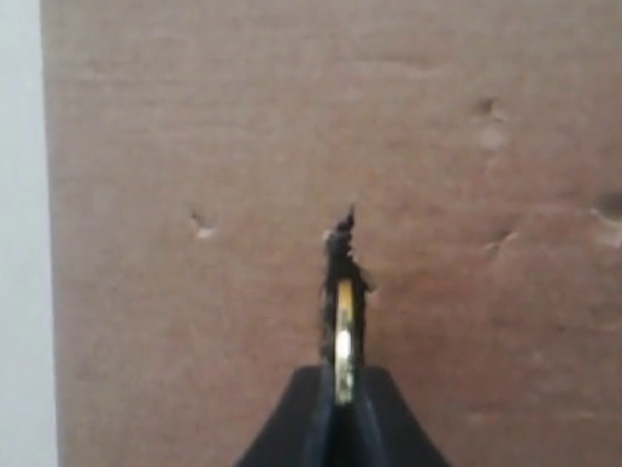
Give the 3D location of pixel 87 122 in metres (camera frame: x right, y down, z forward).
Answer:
(-0.047, -0.023, 0.154)

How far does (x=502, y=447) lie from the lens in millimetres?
132

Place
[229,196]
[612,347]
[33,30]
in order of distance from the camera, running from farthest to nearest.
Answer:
[33,30]
[229,196]
[612,347]

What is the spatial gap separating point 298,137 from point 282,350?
0.139 feet

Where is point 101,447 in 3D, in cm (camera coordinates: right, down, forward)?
(-4.6, 4.7, 16.2)

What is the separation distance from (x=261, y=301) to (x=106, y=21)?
0.066 meters

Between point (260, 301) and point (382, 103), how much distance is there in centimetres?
4.6

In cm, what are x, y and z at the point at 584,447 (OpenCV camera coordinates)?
(4.8, 3.8, 12.6)

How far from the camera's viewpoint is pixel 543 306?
126 millimetres

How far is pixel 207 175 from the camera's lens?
146 millimetres

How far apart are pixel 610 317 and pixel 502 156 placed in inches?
1.32

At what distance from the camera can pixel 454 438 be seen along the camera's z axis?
0.442ft

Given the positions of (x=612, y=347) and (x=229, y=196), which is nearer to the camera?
(x=612, y=347)

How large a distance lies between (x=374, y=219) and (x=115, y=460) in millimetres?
80

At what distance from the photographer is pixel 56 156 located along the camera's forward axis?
158mm

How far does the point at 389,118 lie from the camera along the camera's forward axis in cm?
13.2

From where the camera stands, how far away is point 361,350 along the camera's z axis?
13.6cm

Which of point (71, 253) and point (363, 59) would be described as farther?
point (71, 253)

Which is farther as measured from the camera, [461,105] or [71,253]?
[71,253]

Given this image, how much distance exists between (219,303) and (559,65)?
7.9cm

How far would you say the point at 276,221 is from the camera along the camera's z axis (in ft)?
0.467

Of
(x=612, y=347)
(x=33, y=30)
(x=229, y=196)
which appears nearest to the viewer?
(x=612, y=347)

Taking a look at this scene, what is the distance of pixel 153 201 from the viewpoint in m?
0.151
